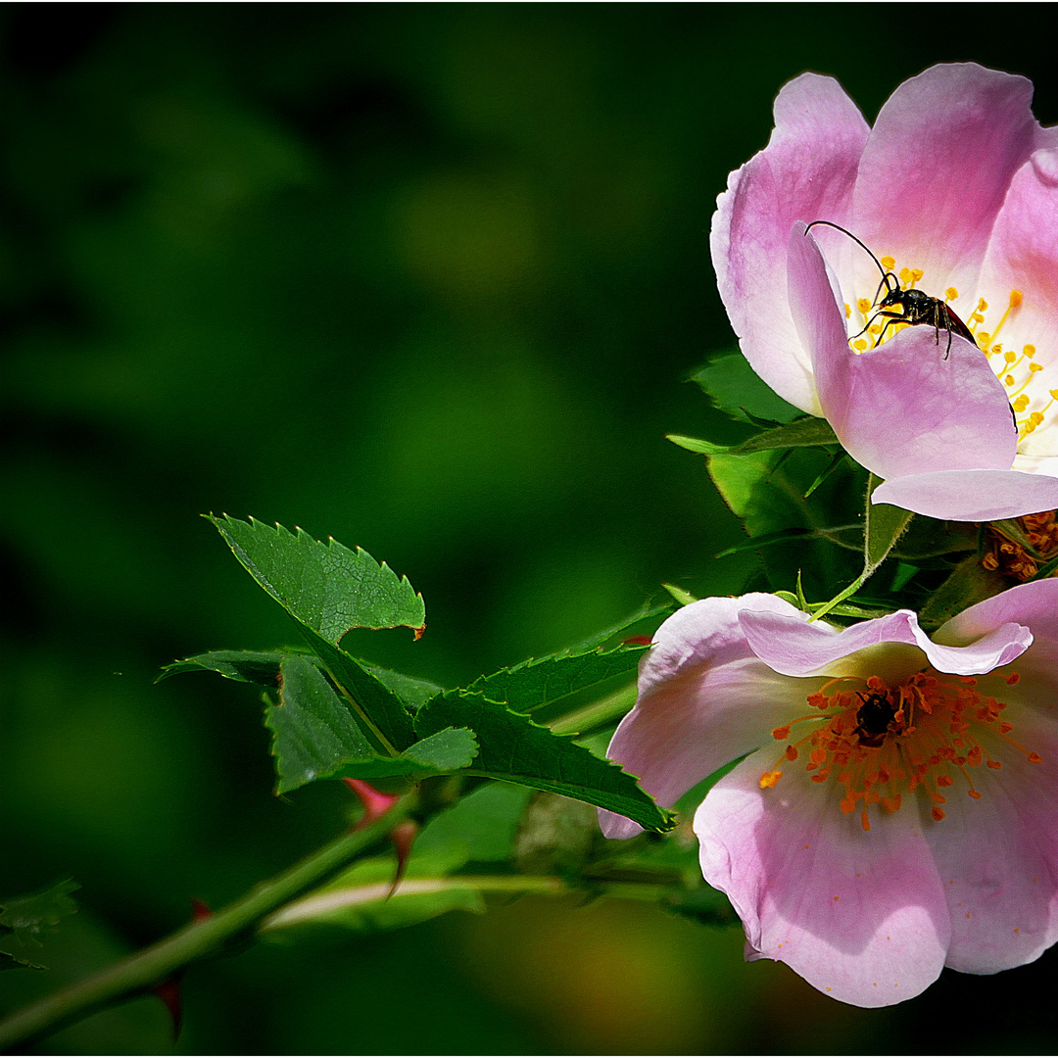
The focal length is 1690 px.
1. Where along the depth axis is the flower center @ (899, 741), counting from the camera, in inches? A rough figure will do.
Approx. 6 in.
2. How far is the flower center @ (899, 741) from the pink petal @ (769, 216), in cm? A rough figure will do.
Approx. 5 cm.
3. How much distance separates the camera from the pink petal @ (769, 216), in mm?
Approx. 136 mm.
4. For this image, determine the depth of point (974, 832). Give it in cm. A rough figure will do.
Approx. 14 cm.
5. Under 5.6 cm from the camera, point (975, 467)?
Nope.
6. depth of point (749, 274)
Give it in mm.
Approx. 134 mm.
